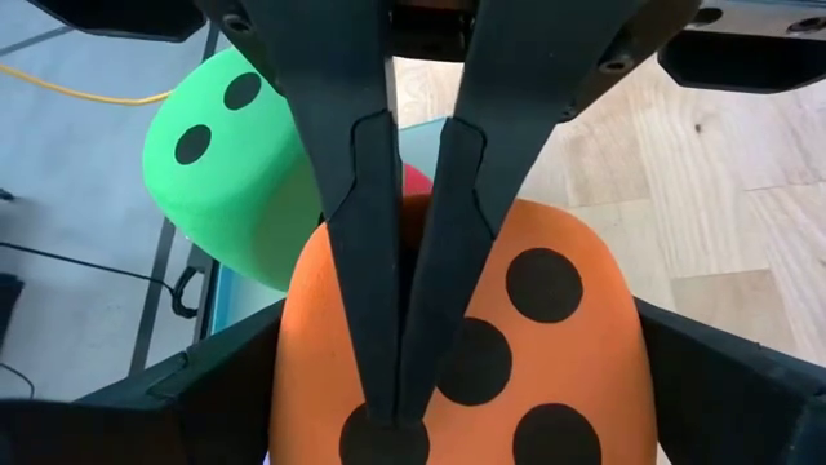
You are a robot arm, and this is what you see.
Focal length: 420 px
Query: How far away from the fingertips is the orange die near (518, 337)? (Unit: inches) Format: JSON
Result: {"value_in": 1.0}
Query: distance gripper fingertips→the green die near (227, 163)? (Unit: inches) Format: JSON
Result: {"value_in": 3.6}
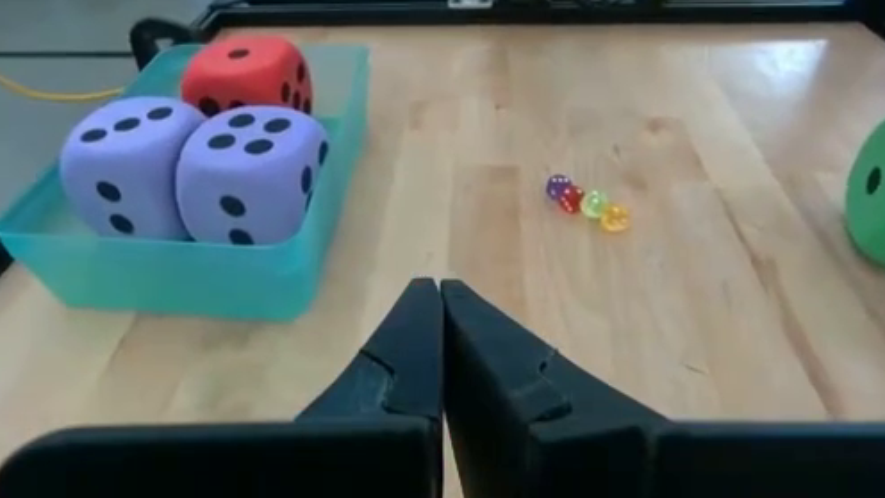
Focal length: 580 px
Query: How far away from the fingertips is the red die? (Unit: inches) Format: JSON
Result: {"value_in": 13.6}
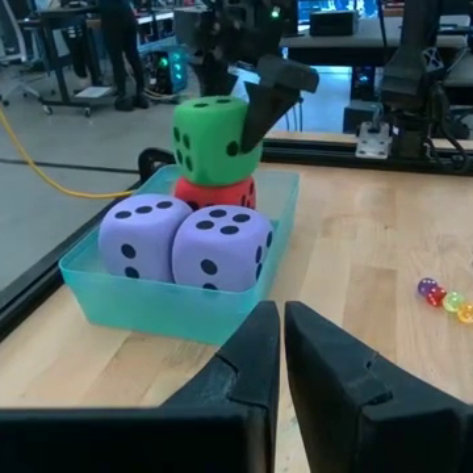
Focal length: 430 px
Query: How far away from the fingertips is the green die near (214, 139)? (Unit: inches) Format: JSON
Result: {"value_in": 13.9}
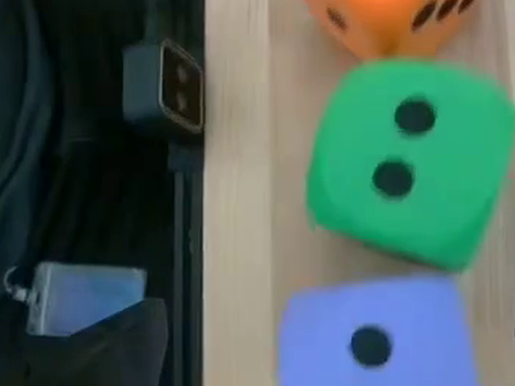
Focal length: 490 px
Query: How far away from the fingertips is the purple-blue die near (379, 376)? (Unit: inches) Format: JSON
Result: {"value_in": 3.4}
